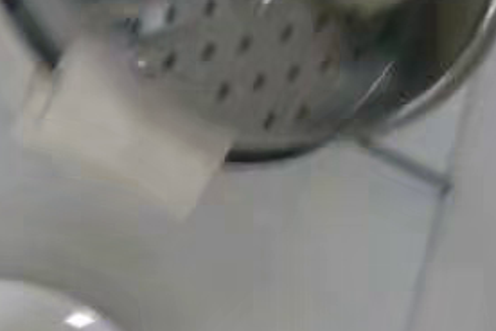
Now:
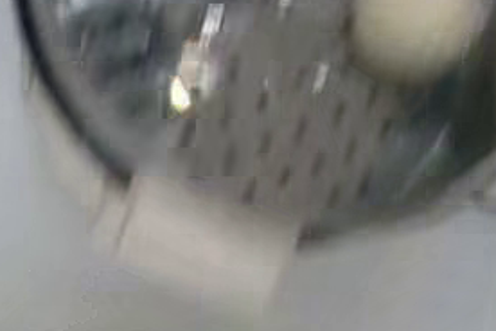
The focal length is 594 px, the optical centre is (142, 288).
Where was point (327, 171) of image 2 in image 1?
[267, 93]
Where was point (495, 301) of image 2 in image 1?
[409, 264]
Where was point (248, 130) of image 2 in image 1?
[191, 36]
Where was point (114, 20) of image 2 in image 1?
out of view
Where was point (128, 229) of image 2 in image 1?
[52, 108]
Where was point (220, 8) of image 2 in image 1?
out of view
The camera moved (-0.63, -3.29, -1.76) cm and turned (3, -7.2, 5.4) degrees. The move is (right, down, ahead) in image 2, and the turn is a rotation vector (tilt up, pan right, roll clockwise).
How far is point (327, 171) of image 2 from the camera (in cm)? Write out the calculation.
In image 1: (267, 93)
Lens distortion: small
With the camera's turn undone = (267, 93) rotated by (-3, 7.2, -5.4) degrees = (327, 107)
Parallax in y = 107 − 171 = -64 px
Pixels from centre = 107 − 288 = -181 px
Depth = (focal length × move down − pixels from centre × move ahead) / parallax = (594 × (-3.29) − (-181) × (-1.76)) / (-64) = (-1954.26 − 318.56) / (-64) = -2272.82 / (-64) = 35.5 cm
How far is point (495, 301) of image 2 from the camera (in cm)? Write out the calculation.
In image 1: (409, 264)
Lens distortion: small
With the camera's turn undone = (409, 264) rotated by (-3, 7.2, -5.4) degrees = (502, 264)
Parallax in y = 264 − 301 = -37 px
Pixels from centre = 264 − 288 = -24 px
Depth = (focal length × move down − pixels from centre × move ahead) / parallax = (594 × (-3.29) − (-24) × (-1.76)) / (-37) = (-1954.26 − 42.24) / (-37) = -1996.5 / (-37) = 54.0 cm
